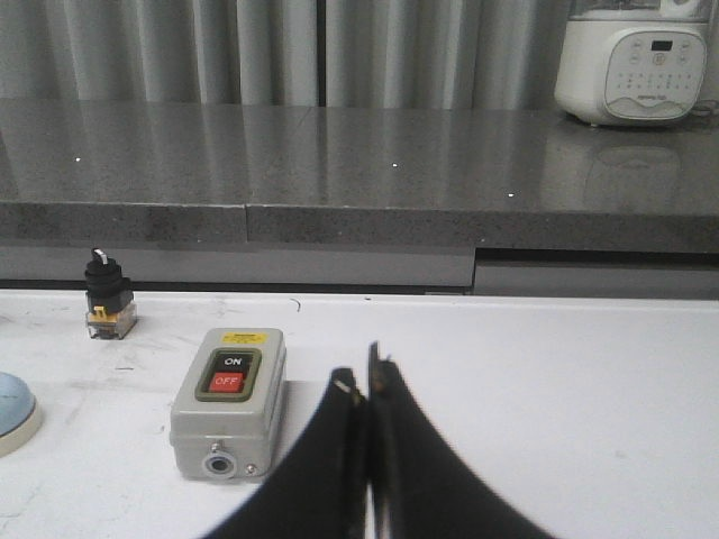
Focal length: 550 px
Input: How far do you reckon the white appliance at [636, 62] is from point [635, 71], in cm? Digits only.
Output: 1.3
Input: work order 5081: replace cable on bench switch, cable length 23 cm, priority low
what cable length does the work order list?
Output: 23 cm
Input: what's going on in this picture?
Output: a dark gripper reaches over a white table holding a grey on/off switch box and a few small items, with a white appliance on a dark counter behind.
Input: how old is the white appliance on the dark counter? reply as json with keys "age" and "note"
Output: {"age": null, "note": "can't tell the appliance's age from the photo"}
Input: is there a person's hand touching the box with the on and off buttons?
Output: no, nothing's touching it
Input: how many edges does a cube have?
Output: 12 edges
